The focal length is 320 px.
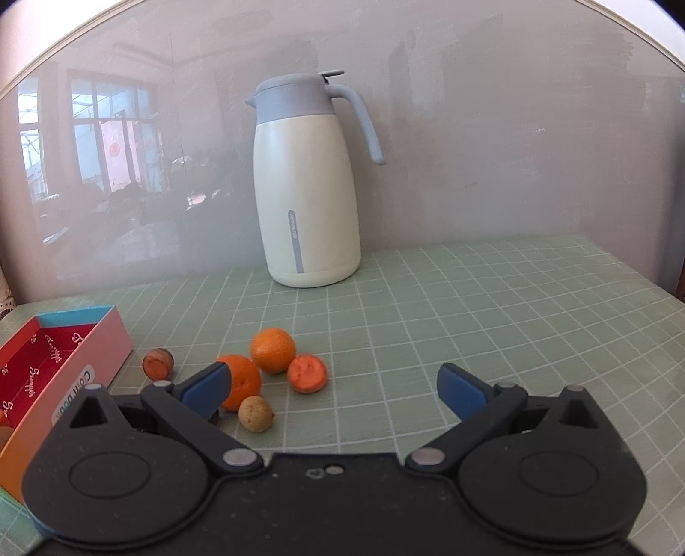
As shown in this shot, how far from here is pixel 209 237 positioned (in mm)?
497

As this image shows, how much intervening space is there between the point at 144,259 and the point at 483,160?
615mm

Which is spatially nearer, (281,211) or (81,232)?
(281,211)

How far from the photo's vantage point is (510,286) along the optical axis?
0.351 m

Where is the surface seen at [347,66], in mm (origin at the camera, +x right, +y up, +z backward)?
(17, 335, -391)

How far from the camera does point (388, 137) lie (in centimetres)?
44.0

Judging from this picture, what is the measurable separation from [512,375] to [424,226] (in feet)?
1.077

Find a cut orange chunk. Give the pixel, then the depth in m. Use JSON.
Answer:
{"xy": [306, 373], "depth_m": 0.235}

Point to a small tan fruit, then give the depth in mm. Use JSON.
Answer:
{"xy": [255, 414], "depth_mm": 194}

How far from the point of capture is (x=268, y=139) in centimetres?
33.7

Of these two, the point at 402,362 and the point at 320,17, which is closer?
the point at 402,362

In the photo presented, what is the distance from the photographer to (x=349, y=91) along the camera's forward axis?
12.54 inches

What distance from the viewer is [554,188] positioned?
47.4 centimetres

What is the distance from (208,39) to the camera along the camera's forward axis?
355 mm

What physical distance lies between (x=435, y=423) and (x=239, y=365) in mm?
144

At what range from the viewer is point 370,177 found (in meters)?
0.464

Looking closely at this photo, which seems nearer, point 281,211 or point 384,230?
point 281,211

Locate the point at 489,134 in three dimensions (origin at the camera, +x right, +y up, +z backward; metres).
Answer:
(0.253, 0.259, -0.438)

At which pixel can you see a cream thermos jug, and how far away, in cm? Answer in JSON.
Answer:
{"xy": [306, 205], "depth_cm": 35.5}

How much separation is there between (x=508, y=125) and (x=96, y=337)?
644 millimetres
